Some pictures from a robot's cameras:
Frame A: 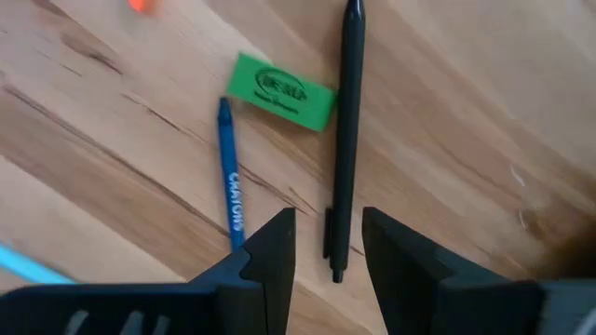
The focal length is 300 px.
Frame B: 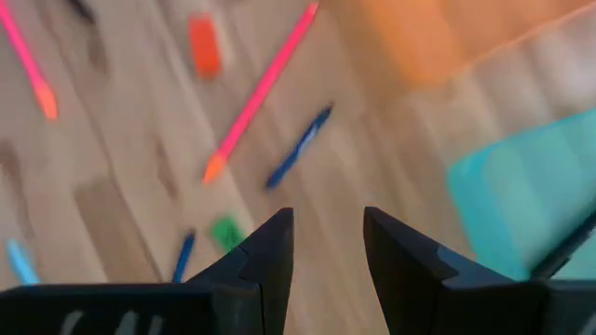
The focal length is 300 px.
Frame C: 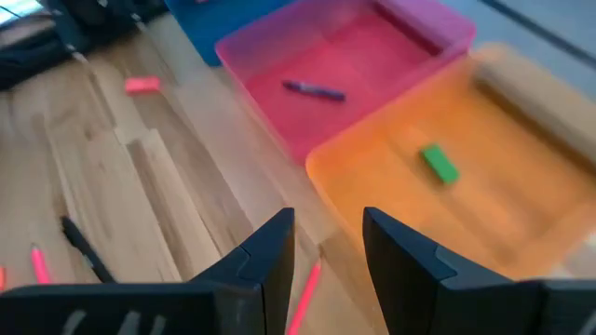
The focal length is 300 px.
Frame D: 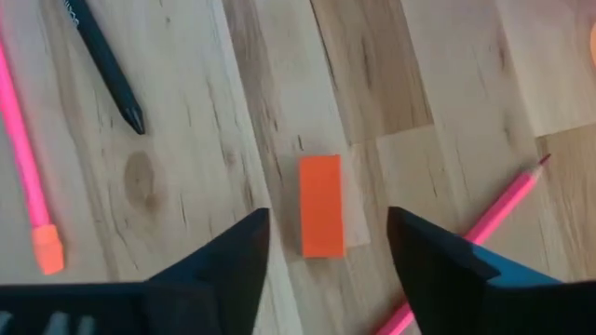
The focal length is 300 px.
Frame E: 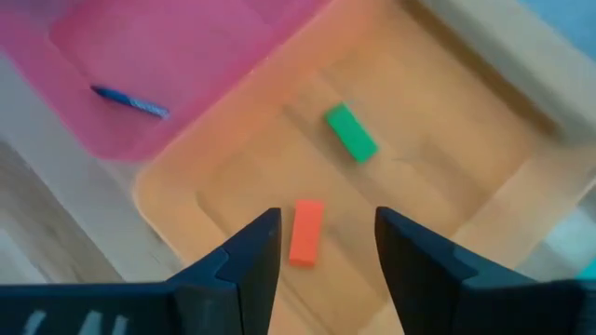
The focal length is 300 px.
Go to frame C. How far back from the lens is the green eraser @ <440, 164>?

33 cm

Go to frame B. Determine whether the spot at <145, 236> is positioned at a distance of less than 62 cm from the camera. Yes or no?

yes

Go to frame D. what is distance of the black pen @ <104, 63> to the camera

15 cm

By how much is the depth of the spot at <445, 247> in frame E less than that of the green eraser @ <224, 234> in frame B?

18 cm

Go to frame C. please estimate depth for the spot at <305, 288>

29 cm

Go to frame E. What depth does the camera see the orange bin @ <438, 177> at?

24 cm

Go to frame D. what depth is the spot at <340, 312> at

15 cm

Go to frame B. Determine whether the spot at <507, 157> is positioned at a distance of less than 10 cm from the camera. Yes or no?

no

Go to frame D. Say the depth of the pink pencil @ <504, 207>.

14 cm

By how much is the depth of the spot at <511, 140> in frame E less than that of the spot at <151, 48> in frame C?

23 cm

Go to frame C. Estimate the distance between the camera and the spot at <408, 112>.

34 cm

